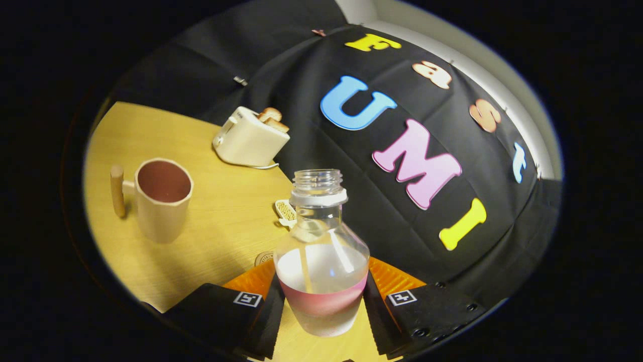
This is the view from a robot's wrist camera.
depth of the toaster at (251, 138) Roughly 39.8 cm.
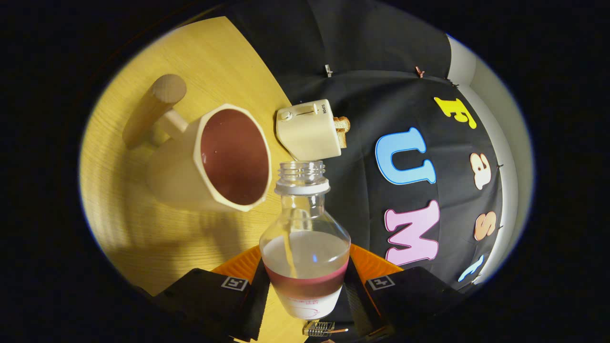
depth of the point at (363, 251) Roughly 11.0 cm.
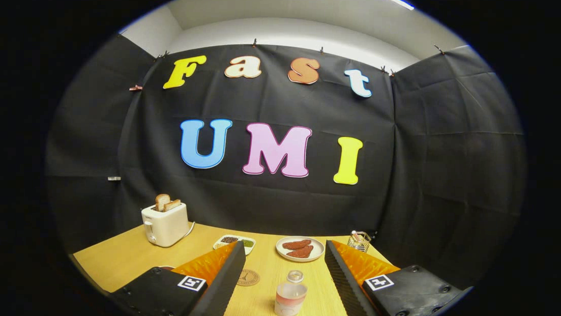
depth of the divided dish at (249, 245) Roughly 58.0 cm.
